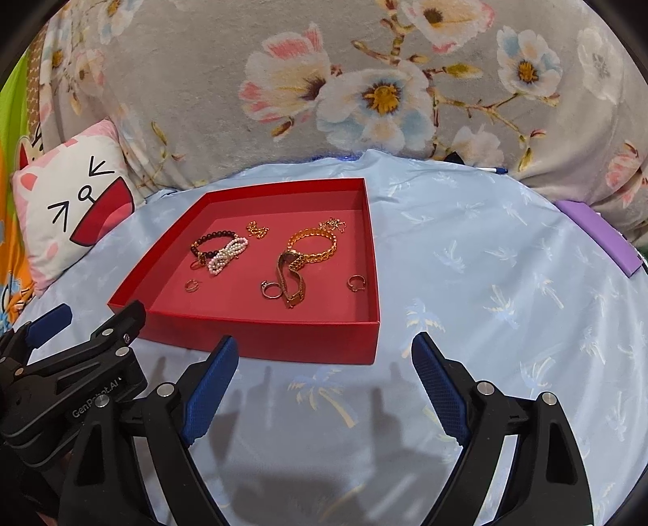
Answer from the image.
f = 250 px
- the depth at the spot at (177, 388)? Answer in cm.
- 6.8 centimeters or so.
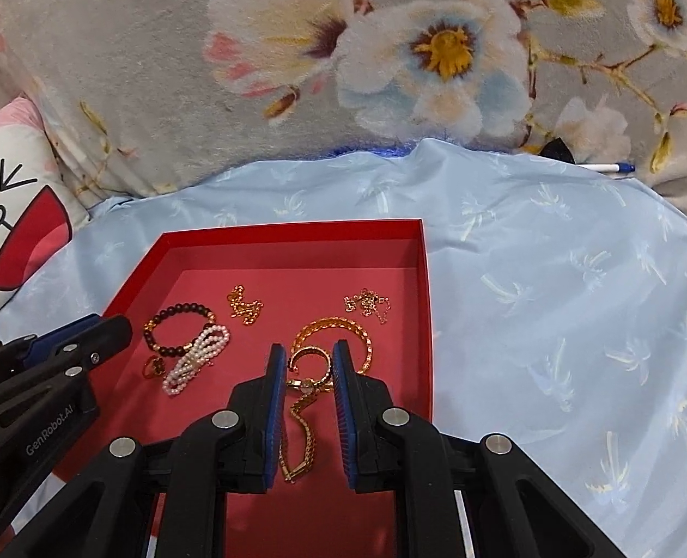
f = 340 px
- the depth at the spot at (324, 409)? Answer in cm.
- 20.2 centimeters or so.
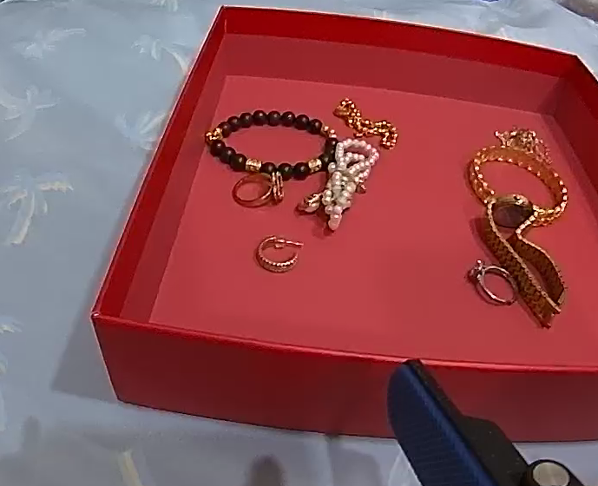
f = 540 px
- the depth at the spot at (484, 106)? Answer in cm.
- 34.1 centimeters or so.
